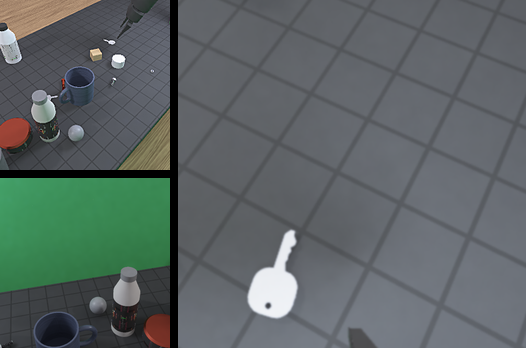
**Estimate depth: the key near (275, 284).**
About 20.8cm.

**Is it point (431, 49) or point (223, 298) that's closer to the camera?**
Point (223, 298).

**Depth reading at point (291, 92)?**
About 26.5cm.

**Q: distance between the key near (275, 284) and point (511, 191)?**
About 15.3cm.

